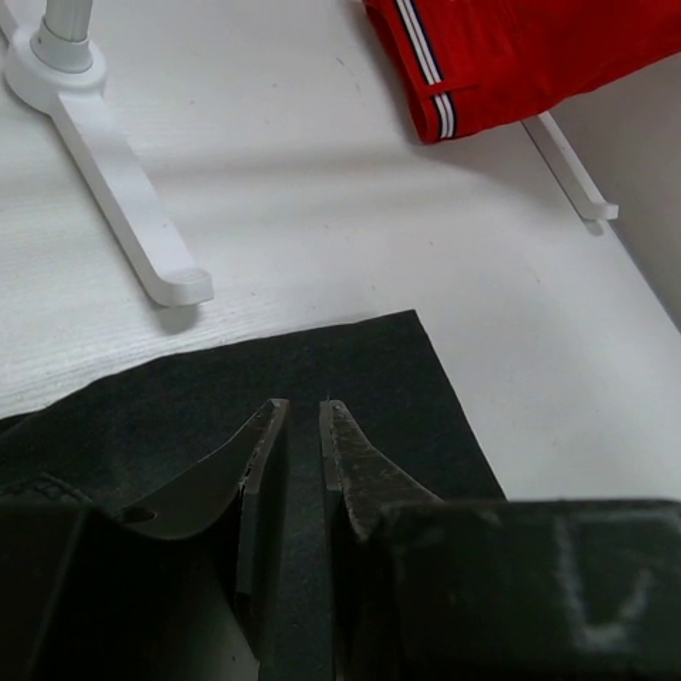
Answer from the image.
From the end effector fingertips to the dark fabric at (107, 446) it is 12 cm.
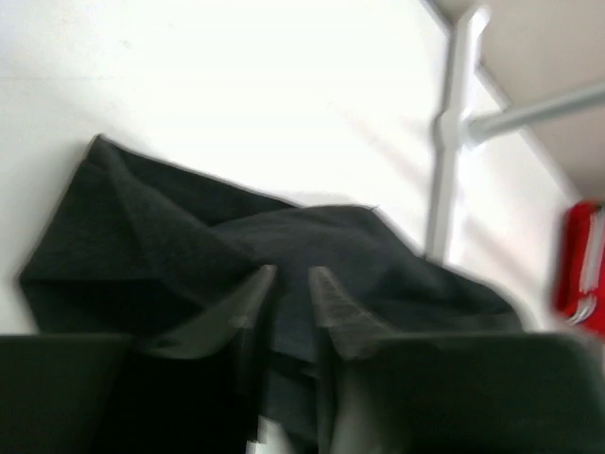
From the end effector fingertips to the dark fabric at (147, 241) it is 8 cm.
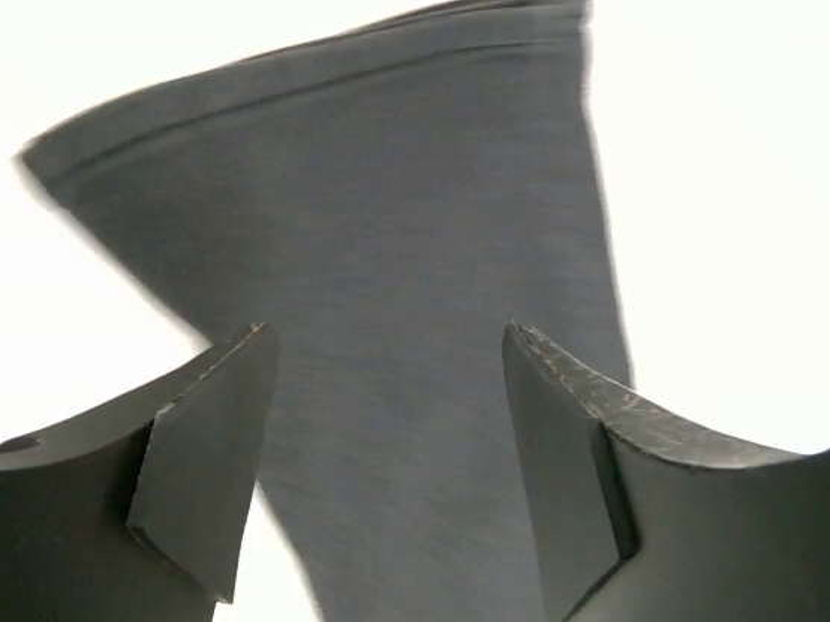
From the end effector fingertips to the dark fabric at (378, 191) it is 10 cm.
